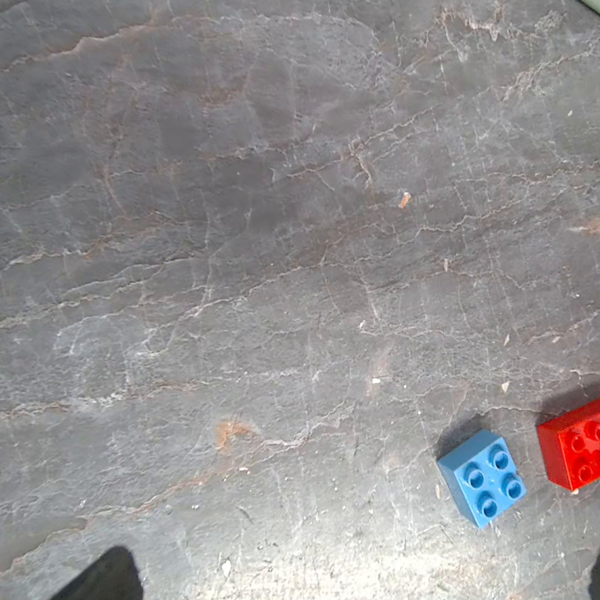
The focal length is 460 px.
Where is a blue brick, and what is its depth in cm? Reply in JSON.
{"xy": [485, 484], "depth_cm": 22.7}
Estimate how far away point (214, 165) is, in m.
0.21
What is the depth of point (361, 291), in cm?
22.9
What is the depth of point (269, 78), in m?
0.22
